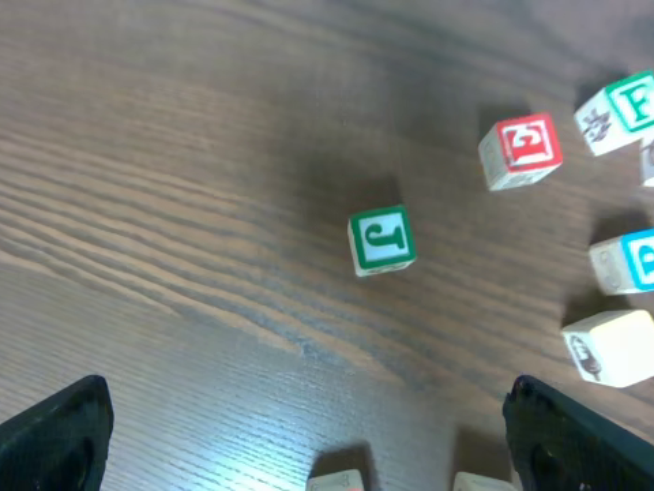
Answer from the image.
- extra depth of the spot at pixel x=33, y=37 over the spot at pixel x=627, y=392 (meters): 0.04
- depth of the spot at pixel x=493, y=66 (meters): 0.28
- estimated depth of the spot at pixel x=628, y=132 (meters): 0.24
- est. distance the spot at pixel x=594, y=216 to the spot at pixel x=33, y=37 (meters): 0.38
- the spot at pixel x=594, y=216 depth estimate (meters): 0.27
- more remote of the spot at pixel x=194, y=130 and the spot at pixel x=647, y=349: spot at pixel x=194, y=130
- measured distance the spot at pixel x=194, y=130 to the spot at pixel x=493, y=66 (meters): 0.19
